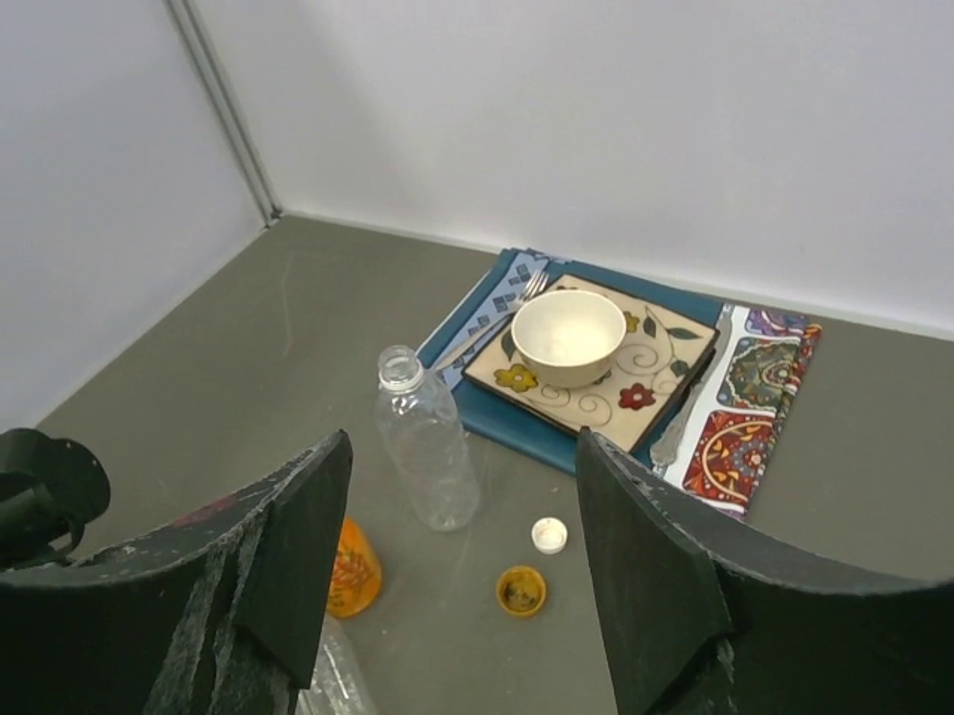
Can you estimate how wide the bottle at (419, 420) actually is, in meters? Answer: About 0.061 m
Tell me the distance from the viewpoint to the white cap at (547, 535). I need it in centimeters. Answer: About 52.0 cm
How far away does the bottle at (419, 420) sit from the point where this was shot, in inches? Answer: About 16.9 in
